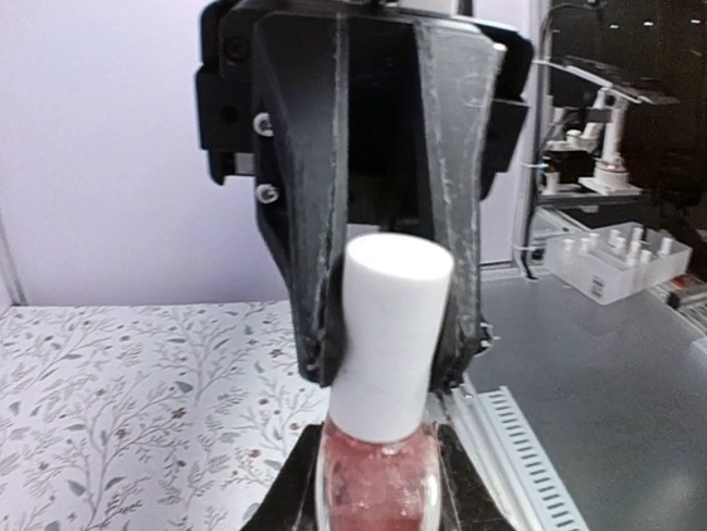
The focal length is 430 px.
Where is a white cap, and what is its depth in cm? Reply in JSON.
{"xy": [398, 274], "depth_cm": 5.8}
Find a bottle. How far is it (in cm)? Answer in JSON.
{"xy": [378, 482], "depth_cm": 6.3}
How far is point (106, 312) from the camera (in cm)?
63.3
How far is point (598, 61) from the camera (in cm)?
68.3
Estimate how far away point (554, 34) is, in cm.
63.5
